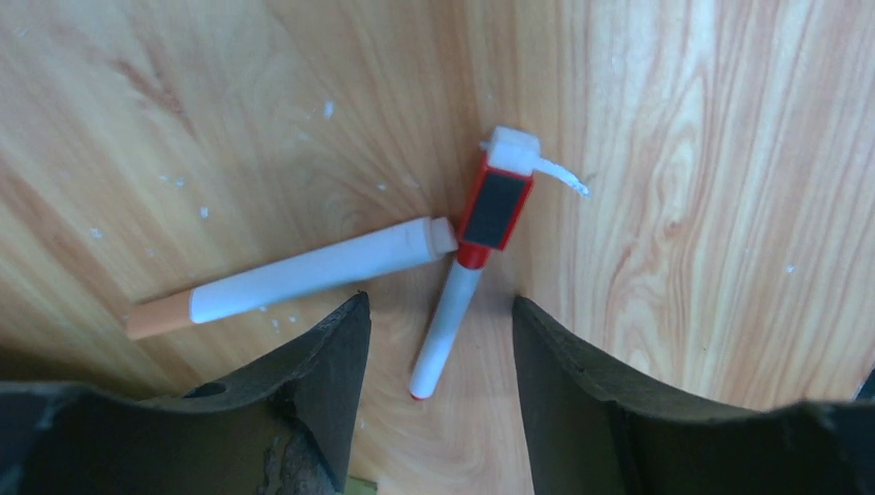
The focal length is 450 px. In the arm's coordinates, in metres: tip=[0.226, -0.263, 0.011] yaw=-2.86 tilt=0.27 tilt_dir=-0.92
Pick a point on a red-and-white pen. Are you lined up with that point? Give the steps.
Red-and-white pen: pixel (466, 270)
Going straight down, the gripper lands at: (441, 303)
Offset right in the picture ≈ 0.008 m
Offset up in the picture ≈ 0.021 m
Picture right, in the arm's axes = (cos(yaw), sin(yaw)) = (cos(-2.86), sin(-2.86)) = (-0.961, -0.278)
Picture up, in the arm's axes = (-sin(yaw), cos(yaw)) = (0.278, -0.961)
Move = offset right · picture right + offset up · picture up = 0.008 · (-0.961, -0.278) + 0.021 · (0.278, -0.961) = (-0.002, -0.022) m
Goal = tip + move = (0.226, -0.263) + (-0.002, -0.022) = (0.224, -0.285) m
Distance to move = √((-0.002)² + (-0.022)²) = 0.022 m
Lined up (within 0.02 m)? 0.022 ≥ 0.02, so no
